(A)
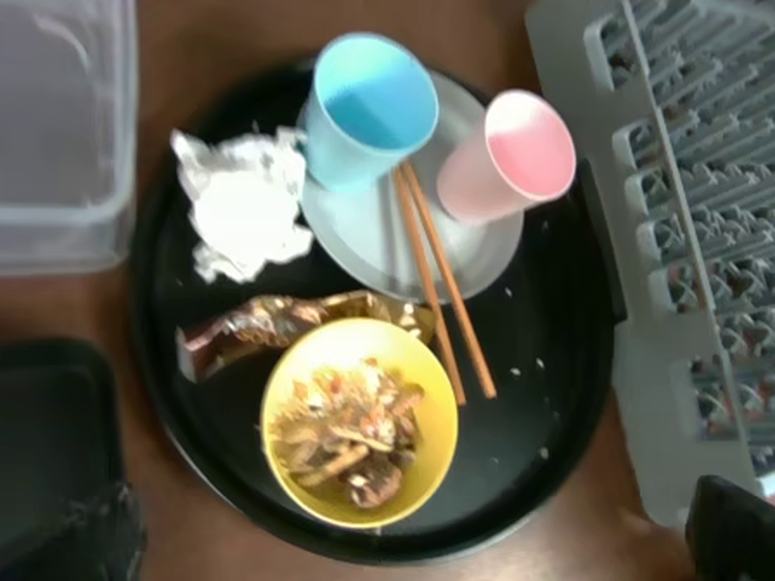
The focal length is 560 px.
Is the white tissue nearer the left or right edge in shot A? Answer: left
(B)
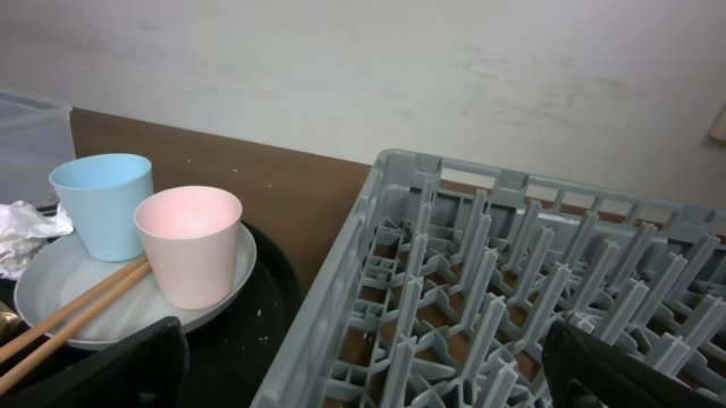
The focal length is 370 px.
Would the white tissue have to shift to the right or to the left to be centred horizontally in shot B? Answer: right
